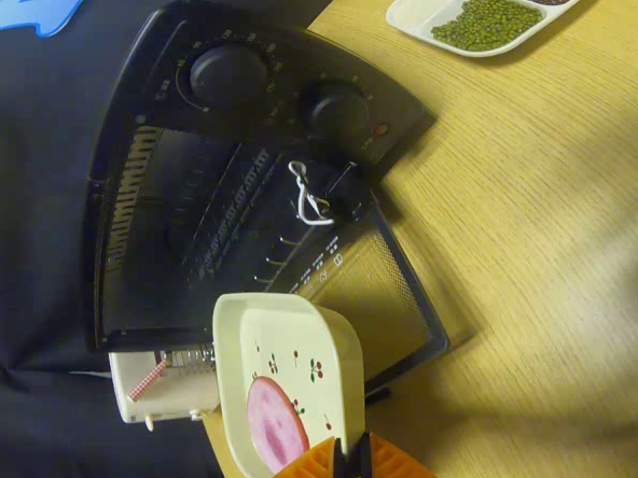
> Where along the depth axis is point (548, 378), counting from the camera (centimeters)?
13.5 centimeters
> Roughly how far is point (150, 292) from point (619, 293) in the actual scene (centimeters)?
35.6 centimeters
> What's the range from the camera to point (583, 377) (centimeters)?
12.0 centimeters
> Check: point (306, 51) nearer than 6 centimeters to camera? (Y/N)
N
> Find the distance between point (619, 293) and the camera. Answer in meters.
0.115 meters
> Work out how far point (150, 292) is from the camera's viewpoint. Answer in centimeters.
30.1 centimeters
